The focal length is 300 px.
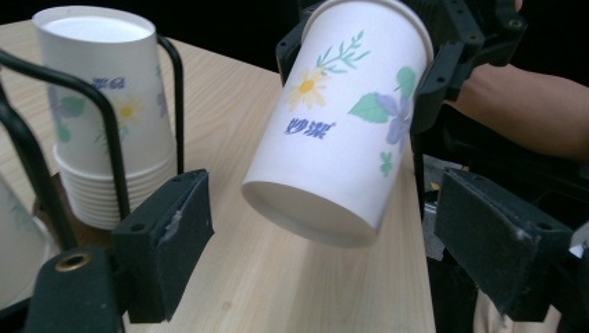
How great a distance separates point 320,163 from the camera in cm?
9.7

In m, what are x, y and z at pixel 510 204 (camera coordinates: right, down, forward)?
(0.052, 0.009, 0.072)

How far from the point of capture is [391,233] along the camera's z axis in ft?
0.953

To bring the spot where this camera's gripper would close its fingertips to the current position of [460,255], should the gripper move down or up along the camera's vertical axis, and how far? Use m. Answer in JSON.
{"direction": "down", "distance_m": 0.019}

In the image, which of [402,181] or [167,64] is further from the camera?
[167,64]

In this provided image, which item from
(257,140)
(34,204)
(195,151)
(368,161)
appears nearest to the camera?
(368,161)

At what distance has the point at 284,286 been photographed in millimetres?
221

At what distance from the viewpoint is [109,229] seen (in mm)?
207

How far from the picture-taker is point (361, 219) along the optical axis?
9.7 centimetres

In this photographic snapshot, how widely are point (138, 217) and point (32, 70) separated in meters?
0.109

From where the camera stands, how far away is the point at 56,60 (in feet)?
0.469

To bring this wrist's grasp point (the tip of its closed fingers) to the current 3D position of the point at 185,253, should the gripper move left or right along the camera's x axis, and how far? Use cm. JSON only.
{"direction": "left", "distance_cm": 3.8}

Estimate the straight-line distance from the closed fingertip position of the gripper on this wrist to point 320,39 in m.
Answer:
0.057

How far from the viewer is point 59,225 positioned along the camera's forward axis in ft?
0.457

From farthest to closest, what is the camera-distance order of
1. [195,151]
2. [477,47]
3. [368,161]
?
[195,151], [477,47], [368,161]

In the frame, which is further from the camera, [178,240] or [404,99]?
[404,99]

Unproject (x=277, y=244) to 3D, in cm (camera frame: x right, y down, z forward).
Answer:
(-1.3, 6.5, 24.8)

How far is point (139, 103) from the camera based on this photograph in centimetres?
16.6

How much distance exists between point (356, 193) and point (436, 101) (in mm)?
56

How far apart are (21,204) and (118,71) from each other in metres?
0.074

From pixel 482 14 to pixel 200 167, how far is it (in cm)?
24.9

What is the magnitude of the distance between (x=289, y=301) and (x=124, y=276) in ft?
0.559

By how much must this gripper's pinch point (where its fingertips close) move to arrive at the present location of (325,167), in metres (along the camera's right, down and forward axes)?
(0.000, -0.006, -0.016)

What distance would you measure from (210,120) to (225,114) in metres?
0.025

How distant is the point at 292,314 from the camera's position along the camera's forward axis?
0.206 metres

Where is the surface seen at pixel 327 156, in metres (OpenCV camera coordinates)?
(0.011, -0.003, 0.098)

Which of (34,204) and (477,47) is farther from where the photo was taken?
(34,204)
